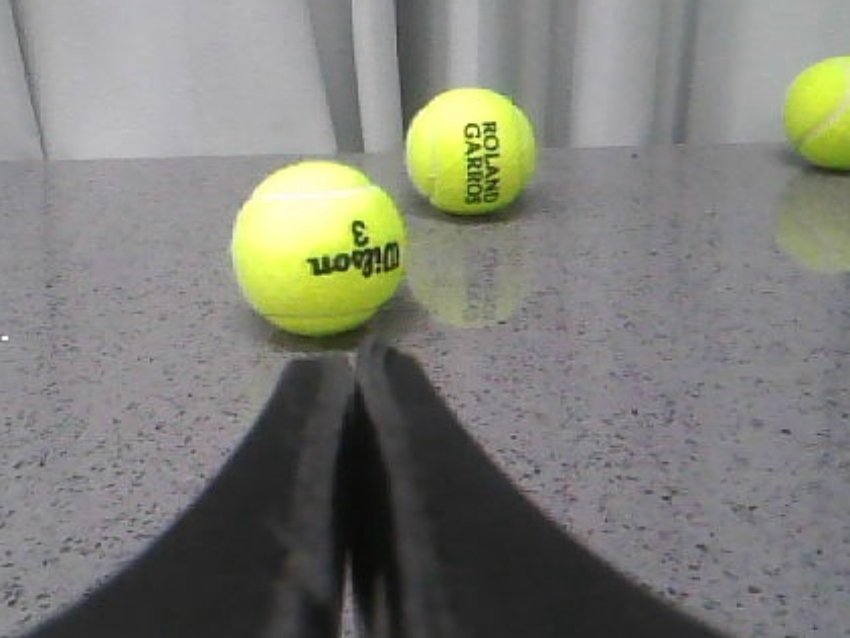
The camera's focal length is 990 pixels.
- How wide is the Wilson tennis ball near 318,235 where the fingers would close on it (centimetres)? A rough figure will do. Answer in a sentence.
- For the Wilson tennis ball near 318,235, the width is 7 centimetres.
